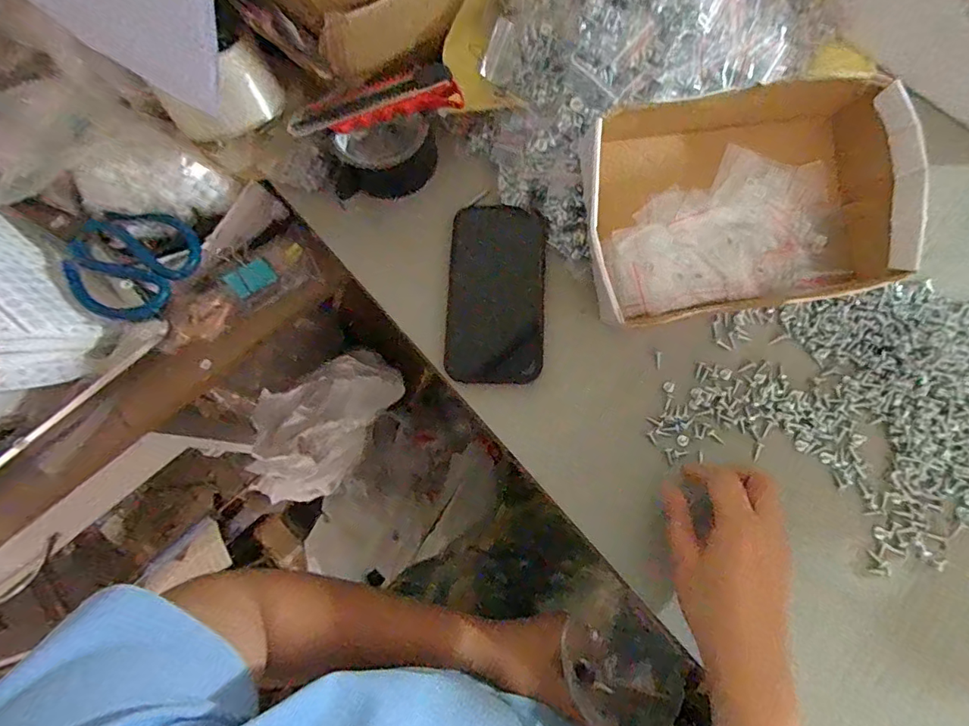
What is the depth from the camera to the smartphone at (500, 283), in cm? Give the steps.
Opposite edges: (500, 204), (493, 385)
Actual size across the line of sight: about 15.6 cm
Apparent size = sqrt((500 - 493)^2 + (385 - 204)^2) = 181 px
Focal length: about 490 px
Distance from the camera = focal length * actual size / apparent size = 490 * 15.6 / 181 = 42.2 cm
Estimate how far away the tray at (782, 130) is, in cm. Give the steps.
Opposite edges: (587, 223), (929, 171)
Actual size across the line of sight: about 27.9 cm
Apparent size = sqrt((929 - 587)^2 + (223 - 171)^2) = 346 px
Distance from the camera = focal length * actual size / apparent size = 490 * 27.9 / 346 = 39.5 cm
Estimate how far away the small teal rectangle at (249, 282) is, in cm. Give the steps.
Opposite edges: (227, 291), (272, 264)
Actual size across the line of sight: about 5.2 cm
Apparent size = sqrt((272 - 227)^2 + (291 - 264)^2) = 52 px
Distance from the camera = focal length * actual size / apparent size = 490 * 5.2 / 52 = 49.0 cm
